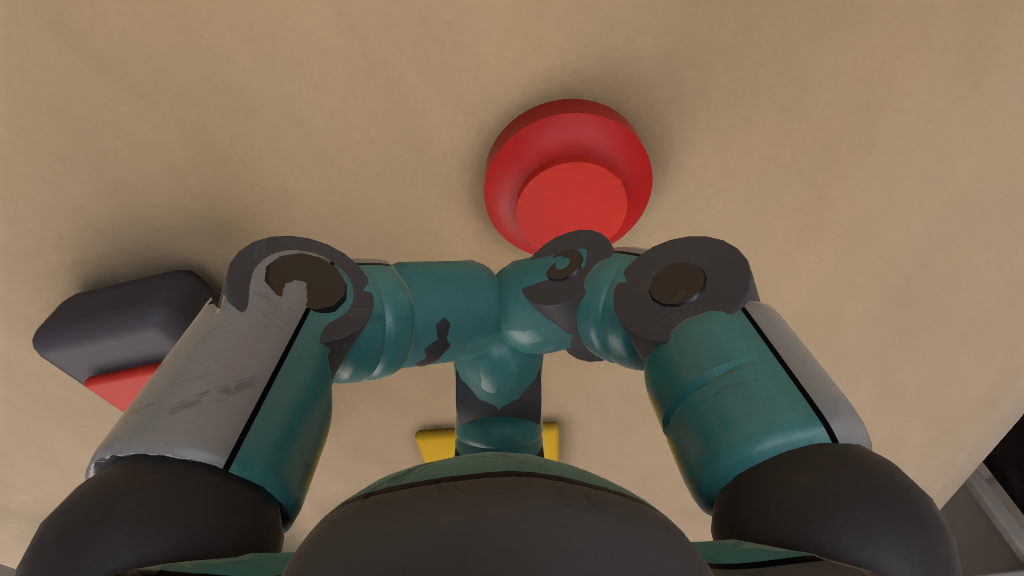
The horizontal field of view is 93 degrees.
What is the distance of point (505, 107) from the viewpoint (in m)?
0.146

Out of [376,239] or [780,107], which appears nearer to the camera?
[780,107]

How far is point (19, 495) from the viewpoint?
31.1cm

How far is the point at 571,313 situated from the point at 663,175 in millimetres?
90

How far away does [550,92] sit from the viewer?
0.471 feet

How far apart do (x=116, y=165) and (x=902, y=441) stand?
41.3cm

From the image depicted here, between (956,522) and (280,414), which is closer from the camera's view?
(280,414)

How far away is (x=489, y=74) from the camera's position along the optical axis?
0.458 ft

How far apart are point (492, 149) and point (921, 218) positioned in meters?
0.161

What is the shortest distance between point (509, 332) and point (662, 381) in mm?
40

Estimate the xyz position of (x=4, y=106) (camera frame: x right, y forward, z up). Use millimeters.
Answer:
(-149, 142, 53)

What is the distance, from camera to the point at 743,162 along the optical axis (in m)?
0.161

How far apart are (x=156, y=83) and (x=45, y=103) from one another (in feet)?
0.115

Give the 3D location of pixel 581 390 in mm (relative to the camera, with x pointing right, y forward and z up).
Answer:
(36, 249, -53)

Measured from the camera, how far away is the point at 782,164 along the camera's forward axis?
0.162 metres

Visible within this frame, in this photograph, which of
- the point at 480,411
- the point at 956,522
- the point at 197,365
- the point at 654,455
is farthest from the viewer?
the point at 956,522

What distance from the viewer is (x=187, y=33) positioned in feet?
0.427

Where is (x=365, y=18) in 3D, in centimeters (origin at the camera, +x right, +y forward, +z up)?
(-3.9, 12.9, 7.2)

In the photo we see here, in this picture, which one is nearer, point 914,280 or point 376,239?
point 376,239

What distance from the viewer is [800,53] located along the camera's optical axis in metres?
0.138

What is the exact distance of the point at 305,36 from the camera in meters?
0.131

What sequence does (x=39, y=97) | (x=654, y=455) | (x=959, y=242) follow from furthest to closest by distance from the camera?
(x=654, y=455), (x=959, y=242), (x=39, y=97)

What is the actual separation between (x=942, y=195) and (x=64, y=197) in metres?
0.304
